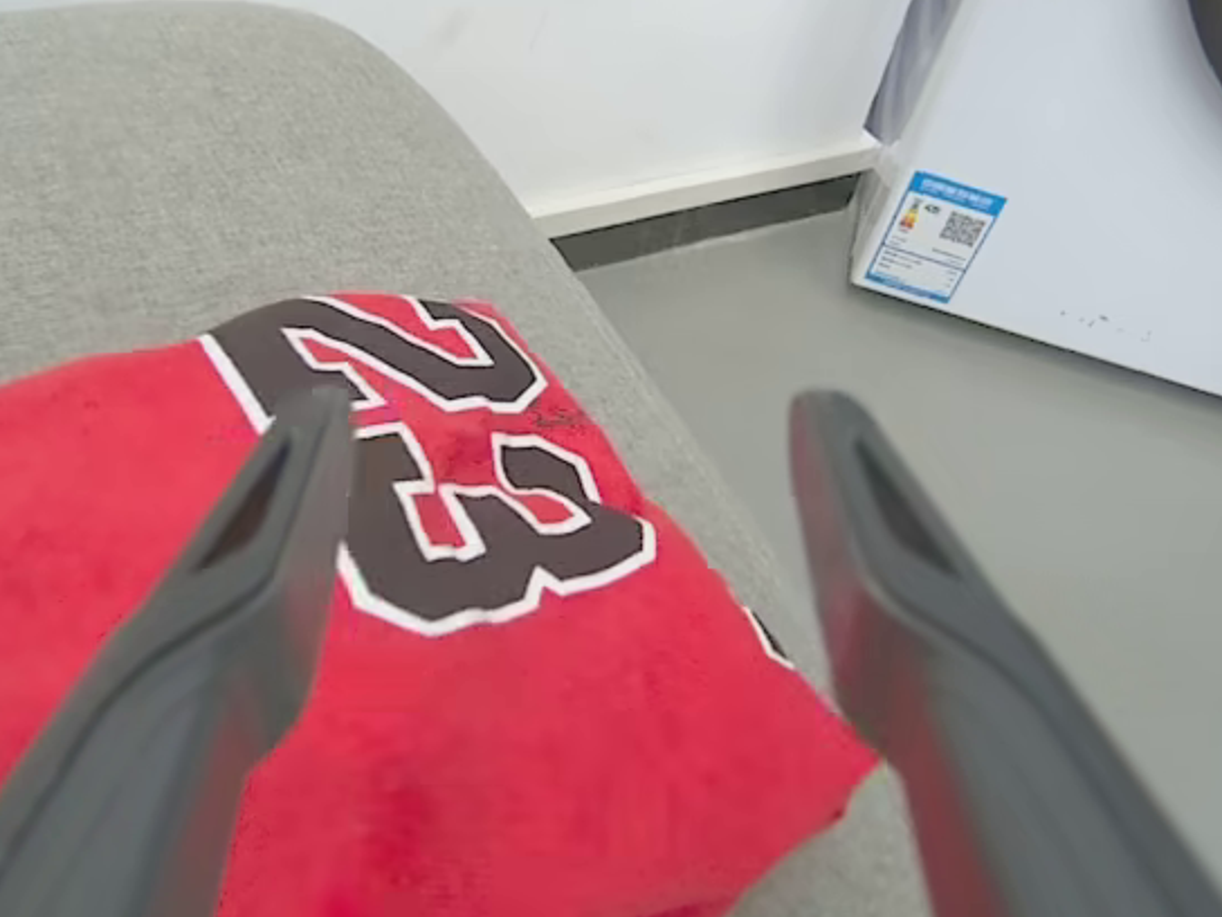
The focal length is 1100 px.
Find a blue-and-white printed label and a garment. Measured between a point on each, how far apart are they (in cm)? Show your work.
Blue-and-white printed label: at (949, 216), depth: about 81.7 cm
Garment: at (558, 760), depth: about 18.0 cm
Gap across the image: about 33.7 cm
Depth gap = 81.7 - 18.0 = 63.7 cm
Straight-line distance = sqrt(gap across the image^2 + depth gap^2) = sqrt(33.7^2 + 63.7^2) = 72.1 cm
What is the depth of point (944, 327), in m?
0.900
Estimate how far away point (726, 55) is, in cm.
77.6
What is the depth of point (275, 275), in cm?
31.9
